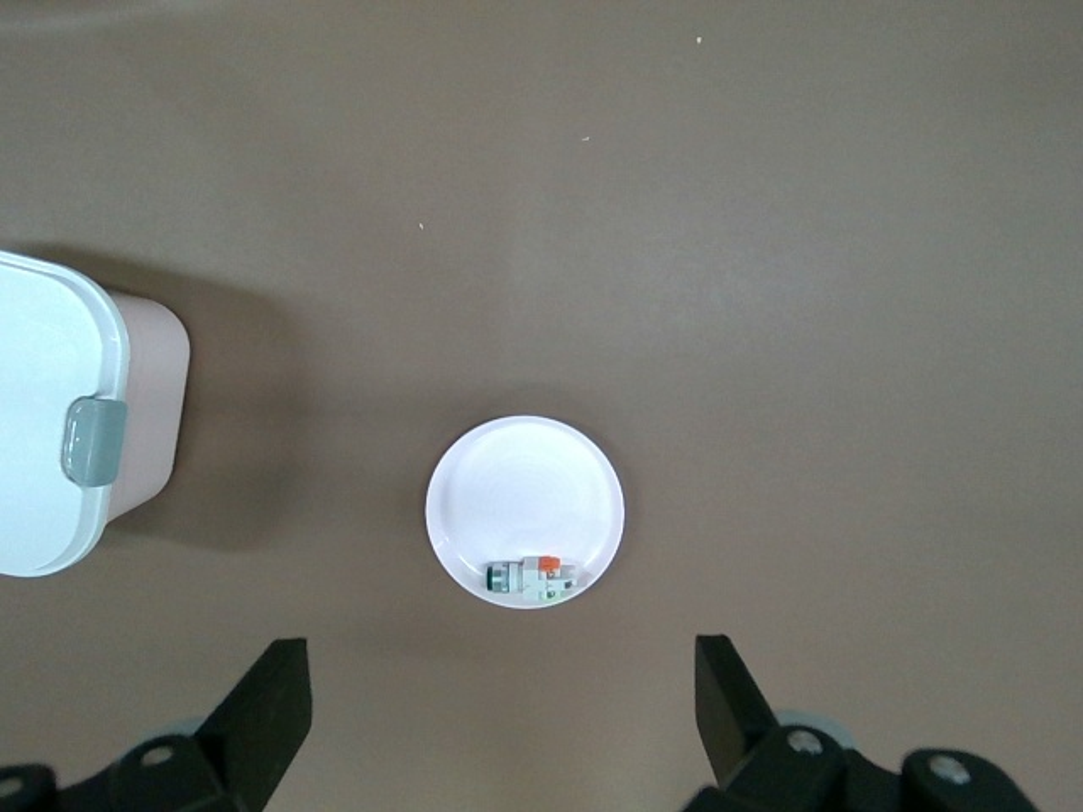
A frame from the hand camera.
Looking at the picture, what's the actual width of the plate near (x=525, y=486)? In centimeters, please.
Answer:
18.4 cm.
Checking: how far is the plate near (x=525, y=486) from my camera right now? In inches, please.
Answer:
24.5 in.
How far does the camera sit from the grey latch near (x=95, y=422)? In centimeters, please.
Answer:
46.9 cm.
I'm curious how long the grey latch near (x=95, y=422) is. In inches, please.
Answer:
2.6 in.
